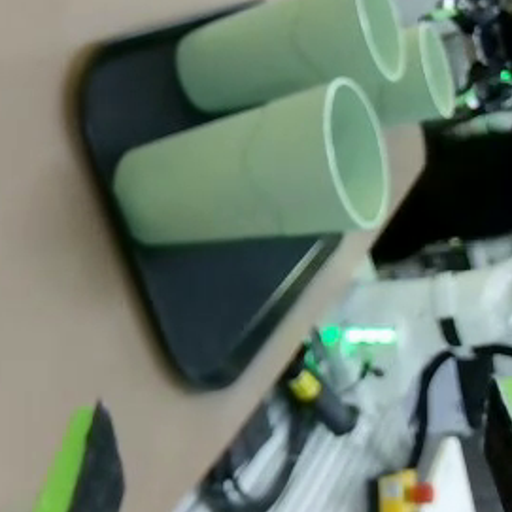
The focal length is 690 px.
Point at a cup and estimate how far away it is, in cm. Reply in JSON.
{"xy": [291, 167], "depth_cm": 36.7}
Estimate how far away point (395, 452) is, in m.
1.150
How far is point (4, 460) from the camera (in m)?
0.328
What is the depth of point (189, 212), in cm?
41.2
